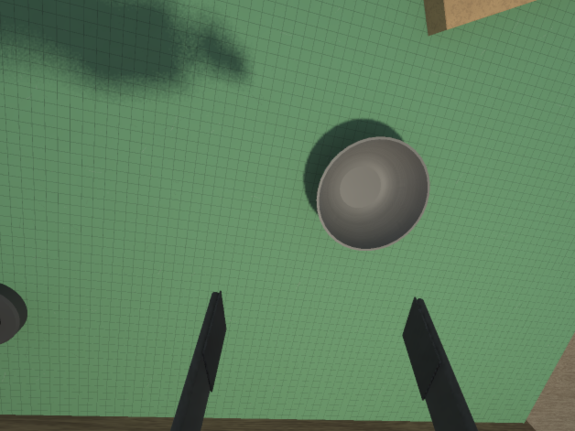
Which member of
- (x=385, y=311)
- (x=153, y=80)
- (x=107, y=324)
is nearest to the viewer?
(x=153, y=80)

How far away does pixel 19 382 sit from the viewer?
1.553 ft

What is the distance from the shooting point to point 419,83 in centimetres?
41.8

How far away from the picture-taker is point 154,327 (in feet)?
1.563

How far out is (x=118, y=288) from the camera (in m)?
0.448

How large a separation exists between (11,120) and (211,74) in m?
0.227

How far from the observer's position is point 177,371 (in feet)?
1.668

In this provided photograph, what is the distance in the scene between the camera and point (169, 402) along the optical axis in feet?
1.724

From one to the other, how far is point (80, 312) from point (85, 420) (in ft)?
0.625

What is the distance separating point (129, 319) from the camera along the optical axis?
0.466m

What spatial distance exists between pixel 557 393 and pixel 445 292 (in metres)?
2.394

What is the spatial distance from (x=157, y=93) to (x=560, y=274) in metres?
0.688

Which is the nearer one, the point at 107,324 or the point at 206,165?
the point at 206,165

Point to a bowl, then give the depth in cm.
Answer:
[373, 193], 45.4 cm

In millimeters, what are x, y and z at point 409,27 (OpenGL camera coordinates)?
(147, 226, -394)

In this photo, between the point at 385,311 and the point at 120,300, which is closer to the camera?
the point at 120,300

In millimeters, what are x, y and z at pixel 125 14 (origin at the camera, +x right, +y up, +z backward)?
(-172, 214, -347)

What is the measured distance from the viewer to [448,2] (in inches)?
13.96
